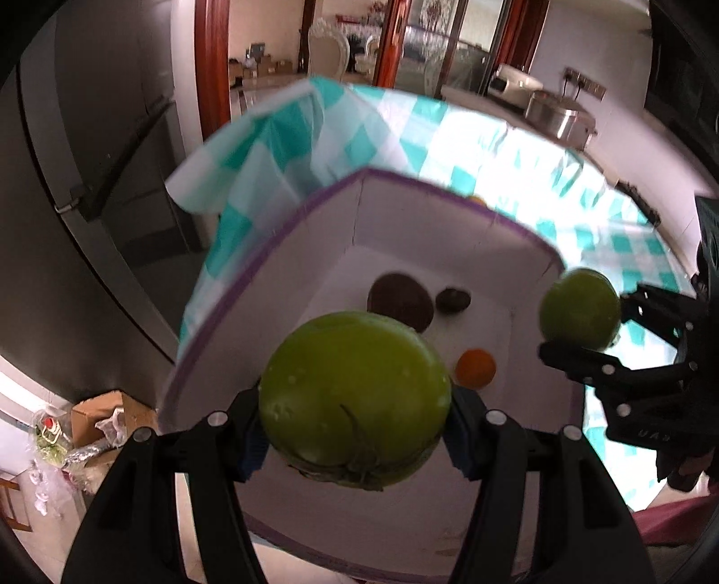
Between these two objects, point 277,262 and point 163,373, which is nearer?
point 277,262

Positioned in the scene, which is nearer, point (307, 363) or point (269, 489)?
point (307, 363)

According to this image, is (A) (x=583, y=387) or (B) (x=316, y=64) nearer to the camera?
(A) (x=583, y=387)

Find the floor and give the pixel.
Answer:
(71,528)

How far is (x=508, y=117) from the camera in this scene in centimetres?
81.6

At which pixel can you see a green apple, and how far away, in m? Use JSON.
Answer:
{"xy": [355, 400], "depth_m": 0.070}

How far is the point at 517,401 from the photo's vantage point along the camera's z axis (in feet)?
0.77

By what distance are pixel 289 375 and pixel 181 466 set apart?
0.04 metres

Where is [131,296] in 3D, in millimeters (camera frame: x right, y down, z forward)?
(-406, 1, 372)

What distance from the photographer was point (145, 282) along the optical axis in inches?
15.53

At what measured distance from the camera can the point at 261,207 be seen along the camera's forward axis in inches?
8.46

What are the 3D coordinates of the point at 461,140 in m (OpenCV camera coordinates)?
(0.190, -0.289, 0.429)

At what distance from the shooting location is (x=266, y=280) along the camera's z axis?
0.20m

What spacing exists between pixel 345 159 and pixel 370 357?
307mm

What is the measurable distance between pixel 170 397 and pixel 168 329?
47.4 centimetres

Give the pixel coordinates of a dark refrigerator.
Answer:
[90, 180]

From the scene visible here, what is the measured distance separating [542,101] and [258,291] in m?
1.19

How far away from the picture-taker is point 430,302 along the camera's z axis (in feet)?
0.89

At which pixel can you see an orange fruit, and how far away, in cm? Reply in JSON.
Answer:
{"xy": [475, 369], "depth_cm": 25.2}

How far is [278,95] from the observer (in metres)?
0.20

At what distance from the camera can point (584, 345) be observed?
11.6cm
